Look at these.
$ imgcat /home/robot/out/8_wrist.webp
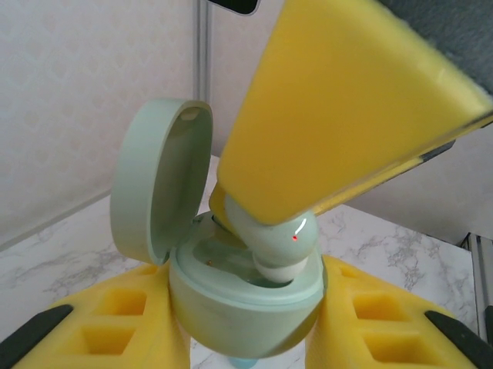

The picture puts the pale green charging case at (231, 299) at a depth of 0.058 m.
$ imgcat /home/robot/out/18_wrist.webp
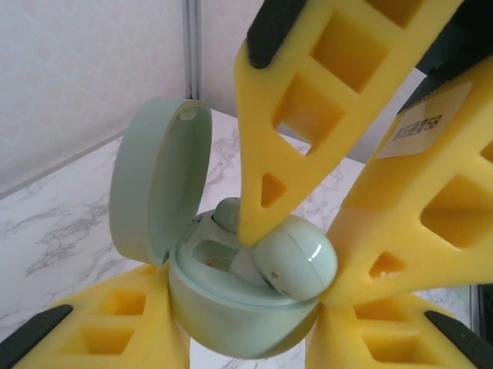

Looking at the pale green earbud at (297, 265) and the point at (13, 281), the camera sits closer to the pale green earbud at (297, 265).
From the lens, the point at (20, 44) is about 0.464 m away.
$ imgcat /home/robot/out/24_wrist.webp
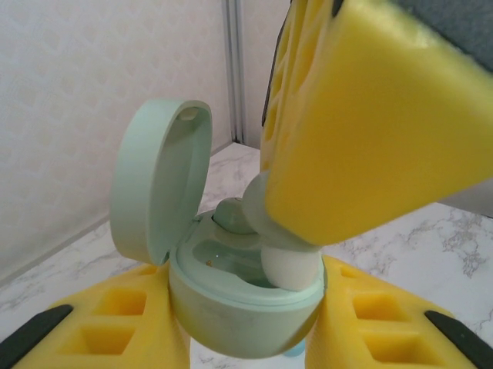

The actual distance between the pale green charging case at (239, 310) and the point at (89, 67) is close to 0.575 m.
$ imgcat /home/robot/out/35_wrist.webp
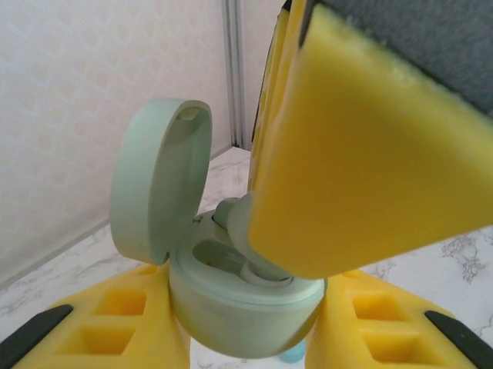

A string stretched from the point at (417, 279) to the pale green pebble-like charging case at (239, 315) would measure 0.512 m.
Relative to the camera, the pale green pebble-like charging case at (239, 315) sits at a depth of 0.058 m.
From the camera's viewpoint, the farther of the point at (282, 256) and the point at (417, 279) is the point at (417, 279).
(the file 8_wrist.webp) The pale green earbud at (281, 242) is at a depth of 0.054 m.
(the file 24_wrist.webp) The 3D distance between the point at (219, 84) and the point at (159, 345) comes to 0.817 m.
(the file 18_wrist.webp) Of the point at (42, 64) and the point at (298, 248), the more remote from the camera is the point at (42, 64).
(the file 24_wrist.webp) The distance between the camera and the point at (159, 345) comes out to 0.063 m.
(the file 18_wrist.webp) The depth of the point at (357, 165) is 0.661 m.
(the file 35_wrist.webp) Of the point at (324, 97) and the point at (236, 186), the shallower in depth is the point at (324, 97).
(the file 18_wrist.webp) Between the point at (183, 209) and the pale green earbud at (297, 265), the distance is 0.054 m.
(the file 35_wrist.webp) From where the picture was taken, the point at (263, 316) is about 0.058 m away.
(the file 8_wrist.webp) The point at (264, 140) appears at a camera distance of 0.048 m.
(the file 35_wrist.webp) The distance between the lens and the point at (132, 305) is 0.067 m.
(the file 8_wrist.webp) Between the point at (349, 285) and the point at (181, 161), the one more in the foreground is the point at (349, 285).
